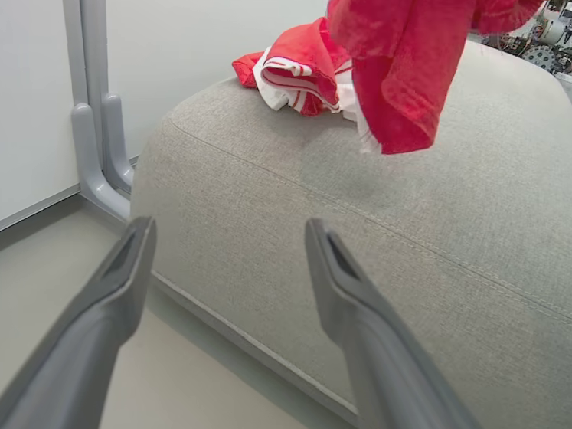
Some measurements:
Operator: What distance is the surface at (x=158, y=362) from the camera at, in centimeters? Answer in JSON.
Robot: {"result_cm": 55}
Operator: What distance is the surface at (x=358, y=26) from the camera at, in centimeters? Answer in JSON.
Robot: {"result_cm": 31}
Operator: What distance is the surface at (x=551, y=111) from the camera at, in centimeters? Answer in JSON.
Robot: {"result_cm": 68}
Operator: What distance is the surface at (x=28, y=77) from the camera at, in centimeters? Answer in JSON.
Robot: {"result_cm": 54}
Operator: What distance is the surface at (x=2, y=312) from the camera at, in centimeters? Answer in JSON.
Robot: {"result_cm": 54}
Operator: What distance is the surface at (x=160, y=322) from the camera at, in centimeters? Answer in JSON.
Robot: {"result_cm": 61}
